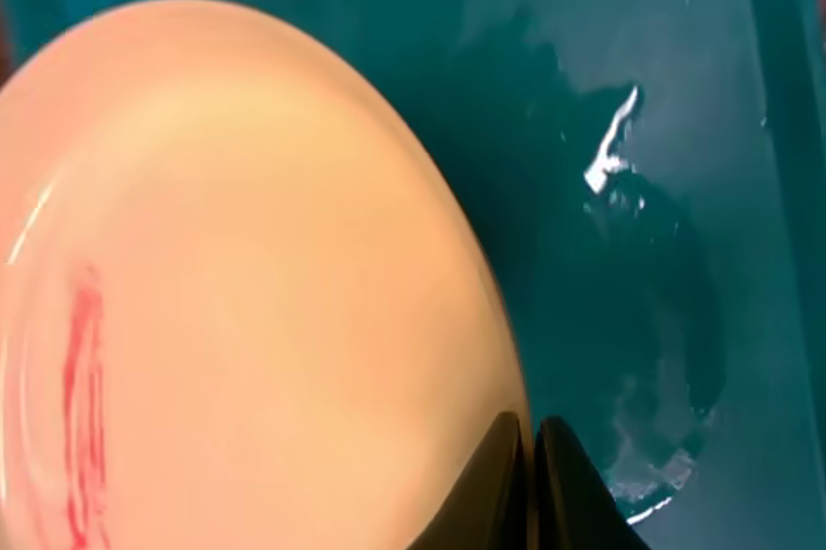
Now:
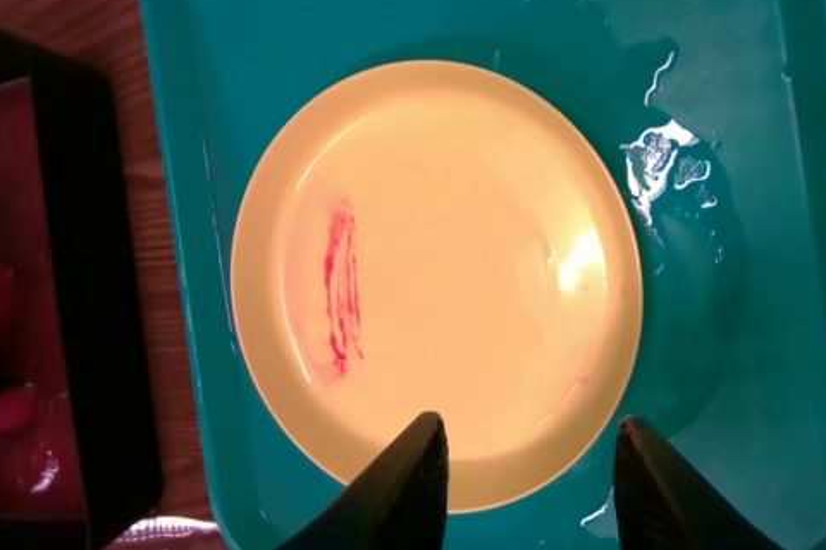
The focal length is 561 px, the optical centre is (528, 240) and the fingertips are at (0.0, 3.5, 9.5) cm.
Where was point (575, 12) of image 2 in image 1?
[522, 58]
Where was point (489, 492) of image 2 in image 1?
out of view
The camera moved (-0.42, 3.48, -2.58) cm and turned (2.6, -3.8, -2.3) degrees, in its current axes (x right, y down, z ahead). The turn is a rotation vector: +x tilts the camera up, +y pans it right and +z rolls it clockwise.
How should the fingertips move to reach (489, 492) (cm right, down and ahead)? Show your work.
Same point in image 1: out of view, so can't triangulate
Depth by eye ≈ 23.7 cm
Right of the camera ≈ -1.7 cm
Down from the camera ≈ 10.8 cm
From the fingertips = (right, down, depth) - fingertips = (-1.7, 10.8, 23.7) - (0.0, 3.5, 9.5) = (-1.7, 7.3, 14.2) cm
Between the fingers? no
